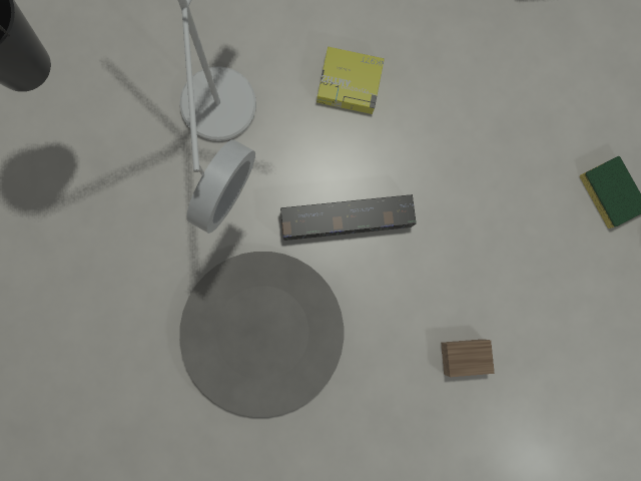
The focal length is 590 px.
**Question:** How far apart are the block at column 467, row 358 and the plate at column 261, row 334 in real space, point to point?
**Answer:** The segment joining the block at column 467, row 358 and the plate at column 261, row 334 has a length of 11.4 inches.

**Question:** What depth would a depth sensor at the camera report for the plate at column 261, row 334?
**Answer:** The range from the camera to the plate at column 261, row 334 is 33.2 inches.

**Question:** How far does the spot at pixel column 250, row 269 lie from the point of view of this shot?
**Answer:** The depth of the spot at pixel column 250, row 269 is 33.3 inches.

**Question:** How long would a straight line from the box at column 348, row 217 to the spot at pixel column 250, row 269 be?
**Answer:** The actual distance between the box at column 348, row 217 and the spot at pixel column 250, row 269 is close to 6.1 inches.

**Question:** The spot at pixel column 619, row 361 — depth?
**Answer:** The spot at pixel column 619, row 361 appears at a camera distance of 34.2 inches.

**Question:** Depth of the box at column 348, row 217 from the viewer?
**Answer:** In this image, the depth of the box at column 348, row 217 is roughly 32.9 inches.

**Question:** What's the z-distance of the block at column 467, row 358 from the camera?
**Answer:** The picture puts the block at column 467, row 358 at a depth of 32.4 inches.

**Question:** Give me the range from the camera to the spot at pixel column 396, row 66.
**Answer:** The picture puts the spot at pixel column 396, row 66 at a depth of 35.6 inches.

